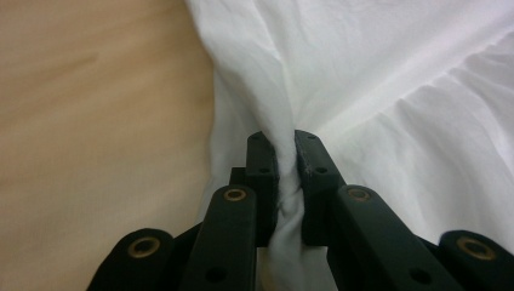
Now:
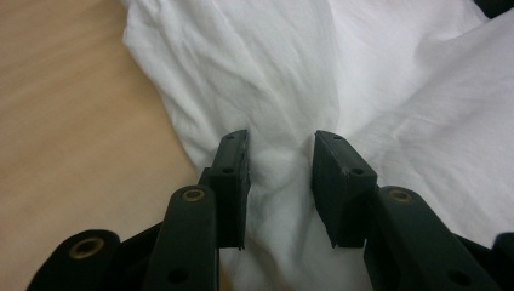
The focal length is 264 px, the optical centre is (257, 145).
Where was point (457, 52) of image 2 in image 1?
out of view
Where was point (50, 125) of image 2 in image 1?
hidden
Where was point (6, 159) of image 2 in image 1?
hidden
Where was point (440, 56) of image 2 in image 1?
out of view
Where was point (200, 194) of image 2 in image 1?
on the gripper
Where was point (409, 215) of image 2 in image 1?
on the gripper
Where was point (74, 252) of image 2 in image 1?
on the gripper
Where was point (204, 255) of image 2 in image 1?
on the gripper
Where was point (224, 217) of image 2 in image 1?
on the gripper
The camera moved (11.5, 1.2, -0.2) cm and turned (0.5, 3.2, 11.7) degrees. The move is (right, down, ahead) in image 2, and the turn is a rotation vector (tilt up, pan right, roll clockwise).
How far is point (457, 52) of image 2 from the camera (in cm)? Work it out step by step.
Same point in image 1: out of view, so can't triangulate
Estimated depth ≈ 14.5 cm
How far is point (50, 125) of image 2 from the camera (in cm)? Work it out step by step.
Same point in image 1: hidden, so can't triangulate
Estimated depth ≈ 12.6 cm
